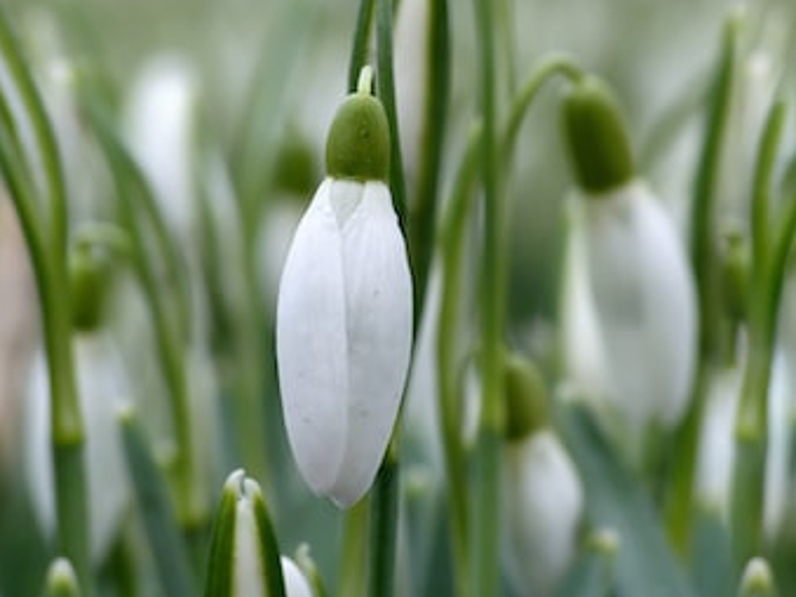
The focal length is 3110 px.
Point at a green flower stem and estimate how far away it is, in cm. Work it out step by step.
Position in the image: (703, 285)
Edges: (679, 553), (731, 17)
Apparent size = √((731 - 679)² + (553 - 17)²) = 539 px
Real size ≈ 4.1 cm
Depth = focal length × real size / apparent size = 3110 × 4.1 / 539 = 23.7 cm
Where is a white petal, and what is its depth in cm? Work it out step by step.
Position in the image: (374, 337)
Edges: (360, 497), (381, 184)
Apparent size = √((381 - 360)² + (497 - 184)²) = 314 px
Real size ≈ 1.9 cm
Depth = focal length × real size / apparent size = 3110 × 1.9 / 314 = 18.8 cm
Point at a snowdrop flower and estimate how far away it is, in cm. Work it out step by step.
Position in the image: (346, 313)
Edges: (336, 501), (360, 92)
Apparent size = √((360 - 336)² + (501 - 92)²) = 410 px
Real size ≈ 2.4 cm
Depth = focal length × real size / apparent size = 3110 × 2.4 / 410 = 18.2 cm
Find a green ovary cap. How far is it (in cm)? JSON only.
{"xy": [597, 137], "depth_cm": 22.6}
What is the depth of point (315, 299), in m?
0.186
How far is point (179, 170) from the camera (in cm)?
26.8
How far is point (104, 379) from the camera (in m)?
0.244
